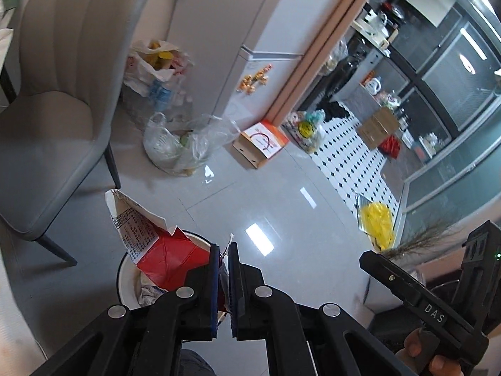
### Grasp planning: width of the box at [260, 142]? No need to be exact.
207 mm

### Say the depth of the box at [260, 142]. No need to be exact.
1147 mm

